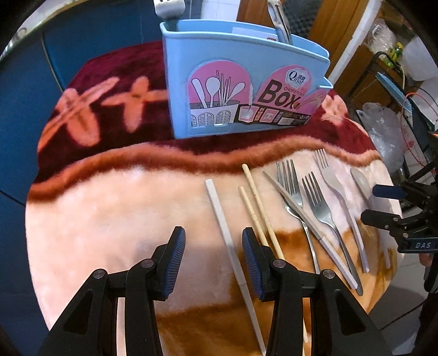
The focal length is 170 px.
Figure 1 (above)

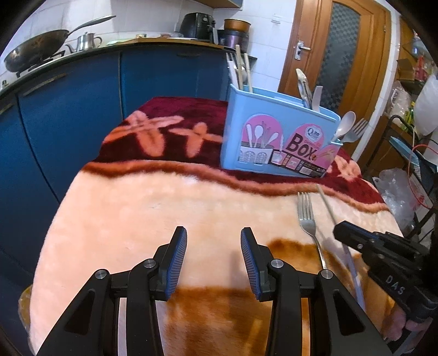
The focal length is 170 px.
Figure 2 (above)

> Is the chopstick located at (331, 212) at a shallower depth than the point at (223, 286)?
No
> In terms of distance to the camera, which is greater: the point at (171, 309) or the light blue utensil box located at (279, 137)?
The light blue utensil box located at (279, 137)
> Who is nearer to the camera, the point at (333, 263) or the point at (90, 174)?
The point at (333, 263)
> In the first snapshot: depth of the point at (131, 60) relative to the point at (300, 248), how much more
Approx. 3.4 inches
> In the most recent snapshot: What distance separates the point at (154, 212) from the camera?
Approx. 6.3 inches
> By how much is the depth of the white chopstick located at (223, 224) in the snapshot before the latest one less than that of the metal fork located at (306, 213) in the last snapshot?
2.1 inches
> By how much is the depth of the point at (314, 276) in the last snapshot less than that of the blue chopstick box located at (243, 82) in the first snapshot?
1.7 inches
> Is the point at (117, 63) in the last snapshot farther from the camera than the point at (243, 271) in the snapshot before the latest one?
Yes
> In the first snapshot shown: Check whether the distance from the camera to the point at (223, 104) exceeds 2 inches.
Yes
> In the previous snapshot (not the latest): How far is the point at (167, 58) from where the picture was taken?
Approx. 3.5 inches
